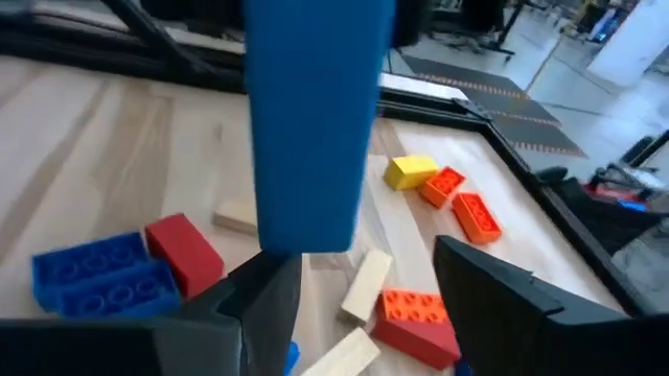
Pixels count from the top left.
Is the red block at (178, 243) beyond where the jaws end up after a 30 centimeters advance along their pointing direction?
no
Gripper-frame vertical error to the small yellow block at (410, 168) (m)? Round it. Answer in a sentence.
For the arm to point straight at the small yellow block at (410, 168), its up/down shift in gripper coordinates is 0.07 meters down.
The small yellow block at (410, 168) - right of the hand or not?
yes
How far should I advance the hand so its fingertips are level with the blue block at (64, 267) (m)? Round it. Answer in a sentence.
The approach-axis offset between the TCP and the blue block at (64, 267) is 0.10 meters.
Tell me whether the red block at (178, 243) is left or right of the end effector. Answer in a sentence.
Measured against the claw, the red block at (178, 243) lies left.
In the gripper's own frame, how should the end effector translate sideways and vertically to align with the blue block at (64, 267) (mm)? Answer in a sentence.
The in-plane displacement from the gripper axis to the blue block at (64, 267) amounts to 196 millimeters left and 72 millimeters down.
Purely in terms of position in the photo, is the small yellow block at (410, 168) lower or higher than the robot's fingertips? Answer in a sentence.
In the photo, the small yellow block at (410, 168) appears higher than the robot's fingertips.
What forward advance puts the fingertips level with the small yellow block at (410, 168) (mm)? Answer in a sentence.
The gripper's remaining advance to be level with the small yellow block at (410, 168) is 308 millimeters.
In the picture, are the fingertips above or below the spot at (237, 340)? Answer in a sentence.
In the picture, the fingertips are above the spot at (237, 340).
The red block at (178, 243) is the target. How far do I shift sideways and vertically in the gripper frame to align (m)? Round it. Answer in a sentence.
To line the gripper up with the red block at (178, 243) in its own frame, it should move 0.13 meters left and 0.07 meters down.
